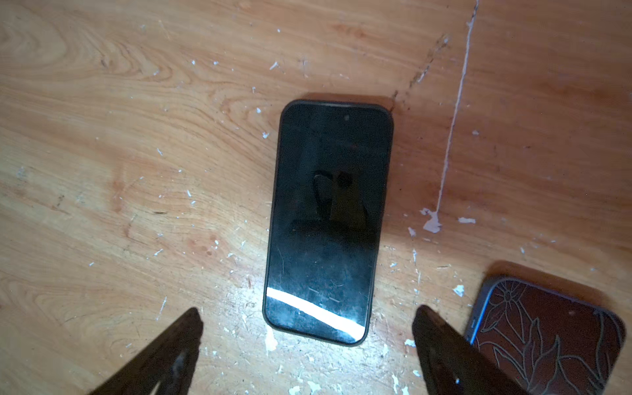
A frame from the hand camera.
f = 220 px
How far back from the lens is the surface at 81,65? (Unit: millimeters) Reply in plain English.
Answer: From where the picture was taken, the surface at 81,65 is about 187 mm away.
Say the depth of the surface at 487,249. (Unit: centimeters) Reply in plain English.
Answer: The surface at 487,249 sits 14.3 cm from the camera.
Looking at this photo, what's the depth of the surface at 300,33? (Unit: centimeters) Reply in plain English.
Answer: The estimated depth of the surface at 300,33 from the camera is 15.7 cm.
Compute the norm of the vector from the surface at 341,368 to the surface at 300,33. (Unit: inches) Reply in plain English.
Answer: The distance separating the surface at 341,368 and the surface at 300,33 is roughly 8.9 in.
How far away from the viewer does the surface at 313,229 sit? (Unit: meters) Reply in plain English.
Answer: The surface at 313,229 is at a depth of 0.153 m.
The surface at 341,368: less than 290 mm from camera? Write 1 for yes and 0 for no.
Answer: 1
